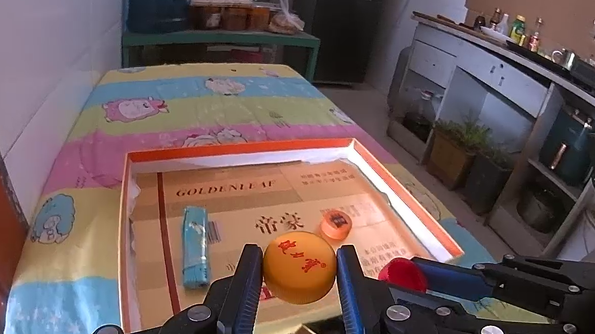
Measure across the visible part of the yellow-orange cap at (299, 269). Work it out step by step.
Physical size ≈ 3.0 cm
Opposite edges: (299, 231), (299, 305)
Size in the image = 305 - 231 = 74 px
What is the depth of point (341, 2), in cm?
202.9
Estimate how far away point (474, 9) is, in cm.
156.7
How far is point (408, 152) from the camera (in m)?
1.67
